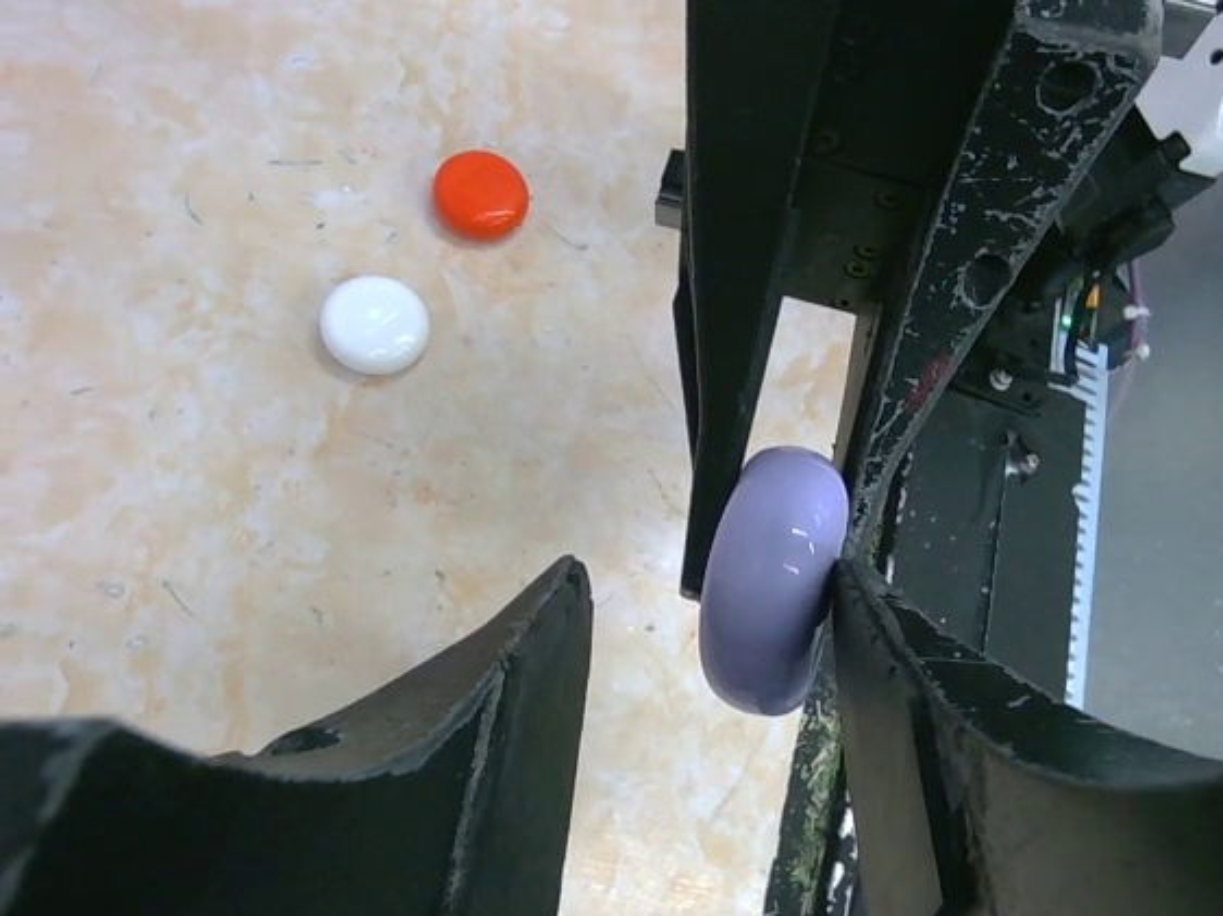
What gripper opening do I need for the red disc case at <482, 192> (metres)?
0.050 metres
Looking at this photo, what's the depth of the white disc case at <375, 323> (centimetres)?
39.8 centimetres
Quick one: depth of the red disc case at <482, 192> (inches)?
17.3 inches
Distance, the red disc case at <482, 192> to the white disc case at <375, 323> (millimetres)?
94 millimetres
